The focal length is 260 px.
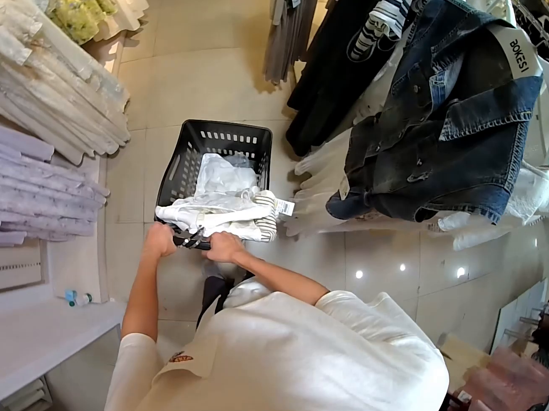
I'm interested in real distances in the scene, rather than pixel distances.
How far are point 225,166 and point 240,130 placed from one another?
0.881 ft

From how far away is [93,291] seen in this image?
3.835 feet

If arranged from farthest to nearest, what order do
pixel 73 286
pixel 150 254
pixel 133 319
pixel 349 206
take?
pixel 73 286
pixel 349 206
pixel 150 254
pixel 133 319

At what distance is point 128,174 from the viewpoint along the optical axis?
1.378 meters

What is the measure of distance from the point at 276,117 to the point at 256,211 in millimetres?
894

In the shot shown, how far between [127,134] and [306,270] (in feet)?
4.274

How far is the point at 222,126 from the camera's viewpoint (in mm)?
1050

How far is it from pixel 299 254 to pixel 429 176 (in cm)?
115.7

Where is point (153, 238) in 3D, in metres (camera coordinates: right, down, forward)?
(-0.290, 0.082, 0.572)

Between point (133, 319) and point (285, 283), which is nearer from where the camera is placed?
point (133, 319)

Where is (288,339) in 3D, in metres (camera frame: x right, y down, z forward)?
(0.024, 0.167, 0.295)

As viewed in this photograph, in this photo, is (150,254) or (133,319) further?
(150,254)

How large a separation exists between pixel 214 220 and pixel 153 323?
0.367m

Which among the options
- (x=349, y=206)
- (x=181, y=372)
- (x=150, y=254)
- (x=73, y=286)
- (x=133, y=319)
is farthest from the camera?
(x=73, y=286)

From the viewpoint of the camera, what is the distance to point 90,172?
1.226 metres

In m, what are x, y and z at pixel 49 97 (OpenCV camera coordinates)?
(-0.840, -0.431, 0.644)

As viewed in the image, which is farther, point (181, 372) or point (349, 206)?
point (349, 206)

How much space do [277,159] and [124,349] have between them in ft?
4.447

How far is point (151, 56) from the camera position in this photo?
57.53 inches

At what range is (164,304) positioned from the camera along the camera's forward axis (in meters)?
1.302

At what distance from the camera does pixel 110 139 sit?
1137 mm

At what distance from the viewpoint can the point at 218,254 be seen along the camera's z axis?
576mm

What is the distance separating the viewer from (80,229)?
1121 mm
